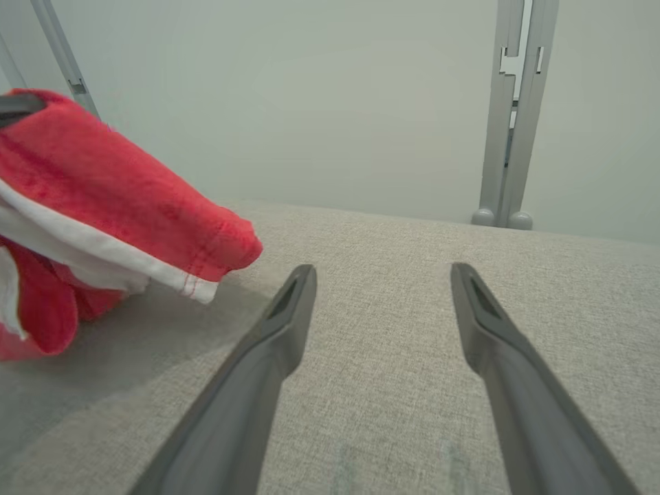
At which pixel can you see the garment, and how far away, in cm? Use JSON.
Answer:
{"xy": [104, 192], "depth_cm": 15.8}

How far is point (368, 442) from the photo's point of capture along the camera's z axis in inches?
5.94

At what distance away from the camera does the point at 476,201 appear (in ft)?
1.93

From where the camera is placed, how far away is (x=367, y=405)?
0.546ft

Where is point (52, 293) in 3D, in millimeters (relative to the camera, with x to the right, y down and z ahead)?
(-131, 22, 173)

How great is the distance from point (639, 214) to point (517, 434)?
24.51 inches

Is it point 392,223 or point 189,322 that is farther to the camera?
point 392,223

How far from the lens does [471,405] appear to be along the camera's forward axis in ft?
0.51

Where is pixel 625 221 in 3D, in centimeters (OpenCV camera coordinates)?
(47.7, -4.3, 48.8)

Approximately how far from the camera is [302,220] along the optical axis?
0.37 meters

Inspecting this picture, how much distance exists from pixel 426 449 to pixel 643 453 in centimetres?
9.2

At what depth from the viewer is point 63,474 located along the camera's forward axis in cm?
16.7

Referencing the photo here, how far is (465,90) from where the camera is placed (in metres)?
0.50

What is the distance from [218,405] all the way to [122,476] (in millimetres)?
142

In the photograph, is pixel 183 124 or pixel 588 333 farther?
pixel 183 124

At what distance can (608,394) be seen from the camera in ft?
0.49

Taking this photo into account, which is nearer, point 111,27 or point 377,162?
point 377,162

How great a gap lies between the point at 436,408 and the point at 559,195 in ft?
1.68
